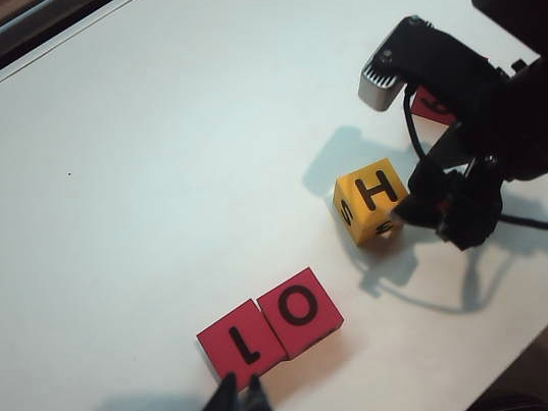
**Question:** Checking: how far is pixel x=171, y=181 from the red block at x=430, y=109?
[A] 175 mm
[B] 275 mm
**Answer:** [B]

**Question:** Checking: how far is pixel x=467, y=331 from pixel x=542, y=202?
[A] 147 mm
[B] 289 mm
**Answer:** [A]

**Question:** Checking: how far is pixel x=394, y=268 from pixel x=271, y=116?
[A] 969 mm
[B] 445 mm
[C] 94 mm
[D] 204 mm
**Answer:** [D]

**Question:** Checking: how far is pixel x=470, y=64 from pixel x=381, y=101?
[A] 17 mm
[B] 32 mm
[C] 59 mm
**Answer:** [C]

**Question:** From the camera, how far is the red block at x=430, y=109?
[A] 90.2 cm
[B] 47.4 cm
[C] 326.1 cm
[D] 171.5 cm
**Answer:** [B]

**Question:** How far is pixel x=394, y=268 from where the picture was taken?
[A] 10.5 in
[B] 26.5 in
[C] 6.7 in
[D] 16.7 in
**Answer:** [D]

